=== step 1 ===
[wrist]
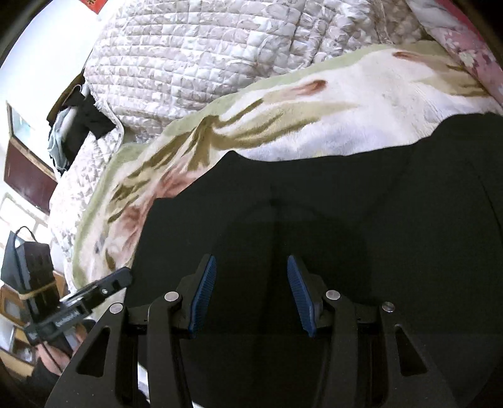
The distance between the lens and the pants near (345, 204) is 118 mm.
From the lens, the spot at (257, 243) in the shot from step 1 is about 135 mm away.
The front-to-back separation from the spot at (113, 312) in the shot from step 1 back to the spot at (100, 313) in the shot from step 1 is 169 mm.
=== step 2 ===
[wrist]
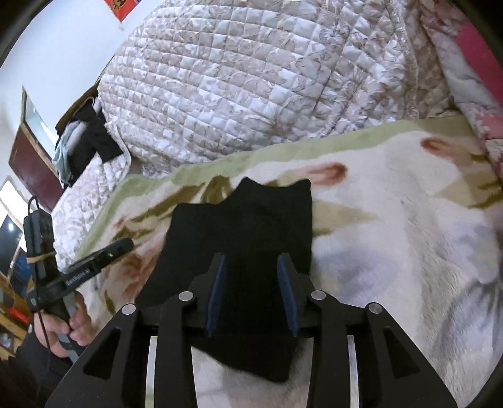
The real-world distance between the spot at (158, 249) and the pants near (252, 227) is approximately 199 mm.
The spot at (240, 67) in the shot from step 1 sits 318 mm from the camera.
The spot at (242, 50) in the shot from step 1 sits 288 mm from the camera.
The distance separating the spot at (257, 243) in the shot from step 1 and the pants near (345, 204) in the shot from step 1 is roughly 67 mm.
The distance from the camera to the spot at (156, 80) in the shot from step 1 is 375 mm.
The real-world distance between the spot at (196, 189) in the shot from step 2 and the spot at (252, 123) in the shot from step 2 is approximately 175 mm.
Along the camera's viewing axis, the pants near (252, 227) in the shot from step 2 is 210 mm out.
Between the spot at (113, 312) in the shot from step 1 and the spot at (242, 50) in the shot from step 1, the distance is 432 mm.
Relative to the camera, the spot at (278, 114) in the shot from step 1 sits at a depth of 211 mm.
